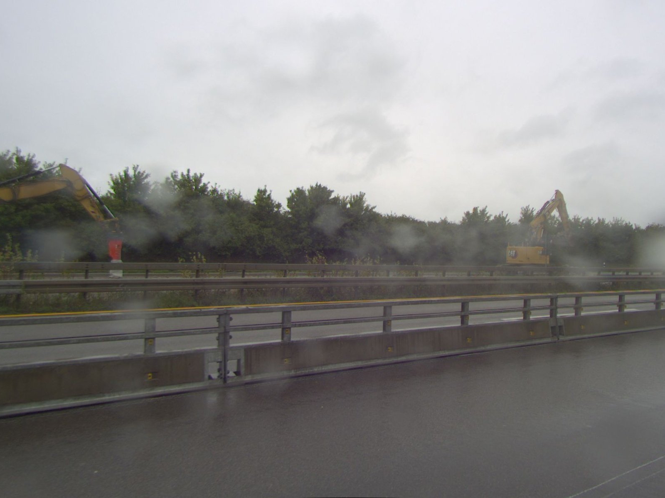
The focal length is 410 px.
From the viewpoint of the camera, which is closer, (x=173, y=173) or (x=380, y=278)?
(x=380, y=278)

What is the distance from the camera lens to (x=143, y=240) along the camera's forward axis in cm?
3354

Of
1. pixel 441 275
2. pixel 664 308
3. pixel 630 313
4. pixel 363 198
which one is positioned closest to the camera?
pixel 630 313

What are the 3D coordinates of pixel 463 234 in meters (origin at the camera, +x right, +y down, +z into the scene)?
(16.15, -1.69, 49.58)

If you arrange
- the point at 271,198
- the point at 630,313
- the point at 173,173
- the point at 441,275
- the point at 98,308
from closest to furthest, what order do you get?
the point at 630,313 → the point at 98,308 → the point at 441,275 → the point at 173,173 → the point at 271,198

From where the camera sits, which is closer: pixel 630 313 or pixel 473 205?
pixel 630 313

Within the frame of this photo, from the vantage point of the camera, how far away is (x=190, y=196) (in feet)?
119

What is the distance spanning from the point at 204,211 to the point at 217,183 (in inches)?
120

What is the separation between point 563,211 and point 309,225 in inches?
1004

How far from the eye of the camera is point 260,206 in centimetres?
3888

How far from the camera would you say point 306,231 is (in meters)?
41.0

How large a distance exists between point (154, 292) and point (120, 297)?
1115mm

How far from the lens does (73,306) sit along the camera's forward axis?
34.1 feet

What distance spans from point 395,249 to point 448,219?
37.5 feet

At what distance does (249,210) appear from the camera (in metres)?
38.8

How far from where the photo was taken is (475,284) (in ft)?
56.9

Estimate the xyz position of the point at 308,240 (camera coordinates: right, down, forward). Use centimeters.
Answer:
(-226, -75, 3965)

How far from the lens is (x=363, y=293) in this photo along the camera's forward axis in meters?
14.2

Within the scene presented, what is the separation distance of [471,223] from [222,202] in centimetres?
3188

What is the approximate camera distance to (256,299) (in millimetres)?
12404

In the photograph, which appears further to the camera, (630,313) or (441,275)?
(441,275)

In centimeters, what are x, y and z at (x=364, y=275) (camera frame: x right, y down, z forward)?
(112, 88, 1411)

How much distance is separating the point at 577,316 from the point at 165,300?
9.92 m
